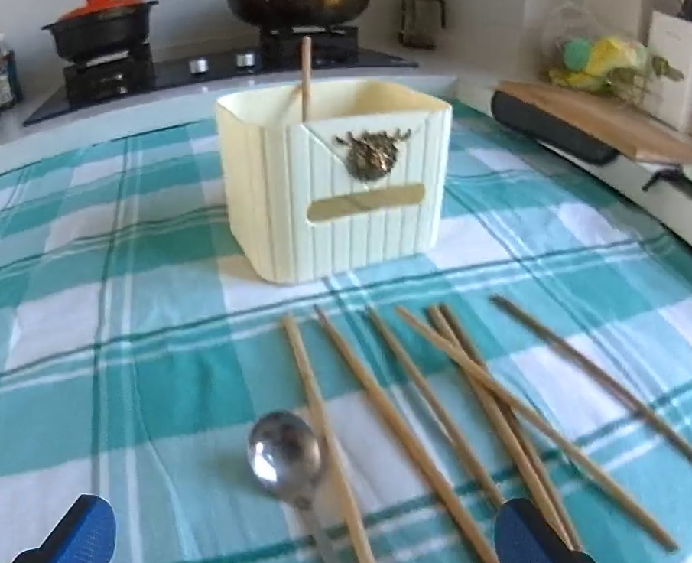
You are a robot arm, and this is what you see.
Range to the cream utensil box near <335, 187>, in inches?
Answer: About 12.8 inches.
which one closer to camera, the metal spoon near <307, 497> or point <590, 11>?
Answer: the metal spoon near <307, 497>
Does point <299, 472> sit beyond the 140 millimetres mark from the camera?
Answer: yep
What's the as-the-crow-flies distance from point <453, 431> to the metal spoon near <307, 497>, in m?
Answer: They're about 0.088 metres apart.
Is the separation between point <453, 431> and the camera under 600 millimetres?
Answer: yep
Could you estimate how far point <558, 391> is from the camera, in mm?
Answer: Somewhere near 275 millimetres.
